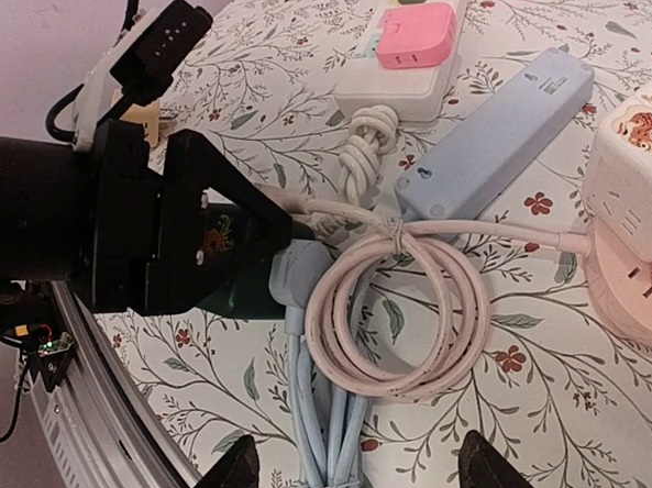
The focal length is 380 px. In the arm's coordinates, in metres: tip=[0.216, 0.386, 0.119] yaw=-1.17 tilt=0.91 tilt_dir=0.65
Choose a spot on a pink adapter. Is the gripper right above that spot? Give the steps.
Pink adapter: pixel (419, 35)
Where the gripper would land: (419, 437)
Gap right in the image ~ 0.036 m
Gap up in the image ~ 0.252 m
Image right, in the arm's axes = (cos(yaw), sin(yaw)) = (cos(-1.17), sin(-1.17)) = (0.390, -0.921)
Image up, in the arm's axes = (-sin(yaw), cos(yaw)) = (0.921, 0.390)
Move = gap right * image right + gap up * image up = 0.036 * (0.390, -0.921) + 0.252 * (0.921, 0.390) = (0.246, 0.065) m
Goal = tip + move = (0.216, 0.386) + (0.246, 0.065) = (0.462, 0.451) m
Distance to move = sqrt(0.246**2 + 0.065**2) = 0.254 m
Lined up (within 0.02 m)? 0.254 >= 0.02, so no
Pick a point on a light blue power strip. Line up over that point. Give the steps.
Light blue power strip: pixel (465, 173)
Where the gripper would land: (419, 437)
Gap right in the image ~ 0.044 m
Gap up in the image ~ 0.139 m
Image right, in the arm's axes = (cos(yaw), sin(yaw)) = (cos(-1.17), sin(-1.17)) = (0.390, -0.921)
Image up, in the arm's axes = (-sin(yaw), cos(yaw)) = (0.921, 0.390)
Move = gap right * image right + gap up * image up = 0.044 * (0.390, -0.921) + 0.139 * (0.921, 0.390) = (0.145, 0.014) m
Goal = tip + move = (0.216, 0.386) + (0.145, 0.014) = (0.361, 0.400) m
Distance to move = sqrt(0.145**2 + 0.014**2) = 0.146 m
Lined up before the move (within 0.02 m)? 0.146 >= 0.02, so no
